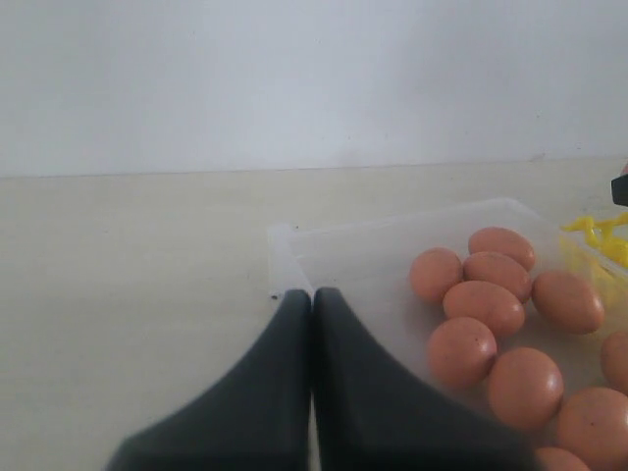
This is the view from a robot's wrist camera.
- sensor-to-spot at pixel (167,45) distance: 59.1 cm.
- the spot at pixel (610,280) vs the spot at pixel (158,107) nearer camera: The spot at pixel (610,280).
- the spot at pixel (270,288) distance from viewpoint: 43.7 cm.
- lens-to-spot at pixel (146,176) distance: 68.5 cm.
